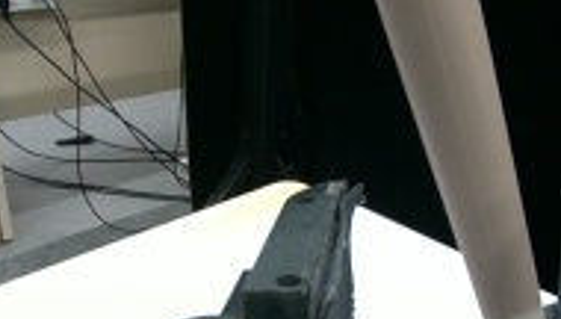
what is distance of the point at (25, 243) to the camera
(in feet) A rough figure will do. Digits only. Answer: 6
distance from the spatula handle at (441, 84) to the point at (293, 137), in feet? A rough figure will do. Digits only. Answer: 5
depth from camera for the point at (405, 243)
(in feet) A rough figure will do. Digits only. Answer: 2
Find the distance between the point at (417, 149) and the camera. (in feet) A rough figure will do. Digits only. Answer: 4
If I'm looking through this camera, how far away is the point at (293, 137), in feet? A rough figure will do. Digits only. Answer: 5
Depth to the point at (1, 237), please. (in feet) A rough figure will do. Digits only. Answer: 6
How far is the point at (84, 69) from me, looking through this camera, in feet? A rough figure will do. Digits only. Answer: 5
